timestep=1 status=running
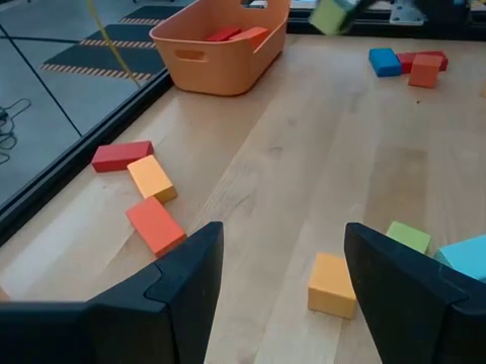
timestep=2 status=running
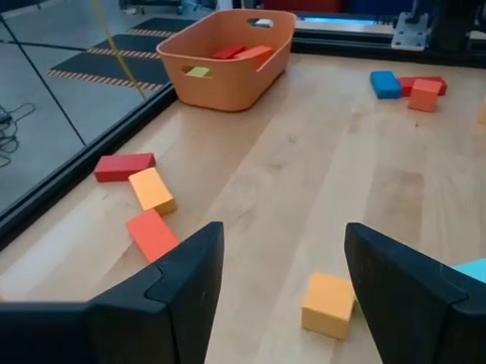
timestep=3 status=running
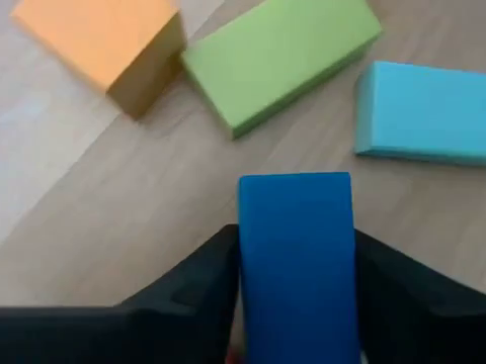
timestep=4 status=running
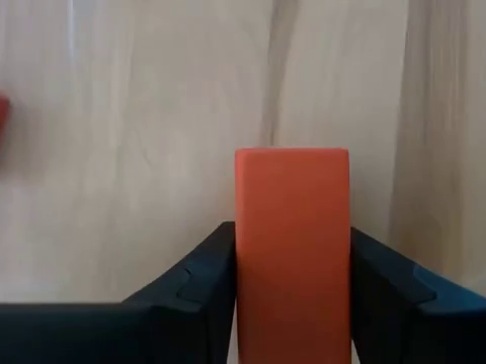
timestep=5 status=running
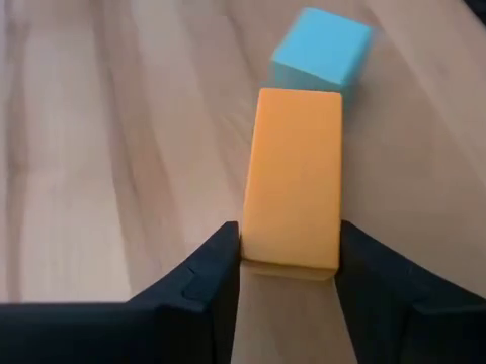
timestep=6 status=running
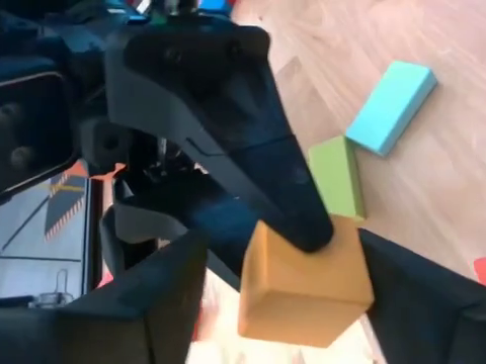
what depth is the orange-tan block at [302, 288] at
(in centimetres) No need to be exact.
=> 8
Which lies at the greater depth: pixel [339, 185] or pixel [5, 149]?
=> pixel [339, 185]
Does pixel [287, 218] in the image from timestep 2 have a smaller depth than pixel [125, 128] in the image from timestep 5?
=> No.
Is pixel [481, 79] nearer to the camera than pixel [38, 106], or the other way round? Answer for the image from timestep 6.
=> pixel [38, 106]
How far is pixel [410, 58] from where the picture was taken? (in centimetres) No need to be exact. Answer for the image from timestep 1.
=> 43
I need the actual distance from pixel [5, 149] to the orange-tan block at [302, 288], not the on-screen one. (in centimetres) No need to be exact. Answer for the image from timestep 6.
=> 11
